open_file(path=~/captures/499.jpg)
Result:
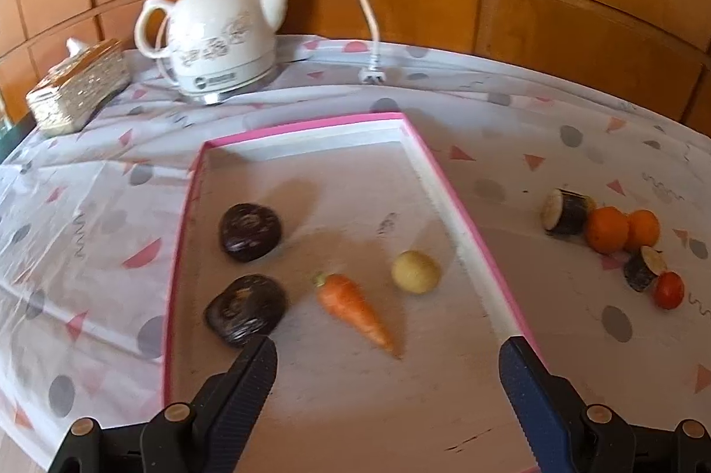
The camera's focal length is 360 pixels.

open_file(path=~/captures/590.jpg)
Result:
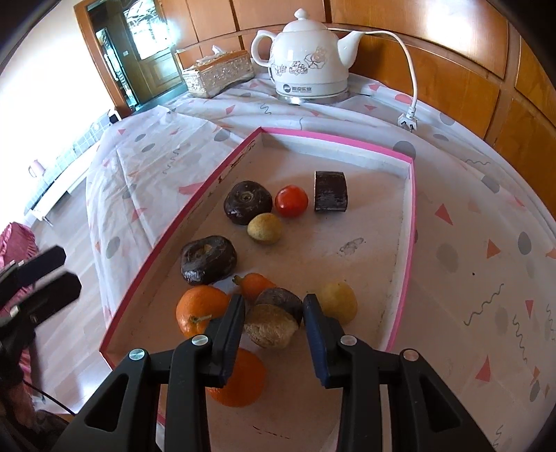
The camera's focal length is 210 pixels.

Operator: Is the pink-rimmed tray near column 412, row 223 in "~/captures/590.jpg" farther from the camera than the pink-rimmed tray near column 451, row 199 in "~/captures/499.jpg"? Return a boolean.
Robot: False
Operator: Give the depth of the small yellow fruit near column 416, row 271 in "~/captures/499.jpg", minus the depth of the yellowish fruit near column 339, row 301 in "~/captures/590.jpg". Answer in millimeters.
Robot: 83
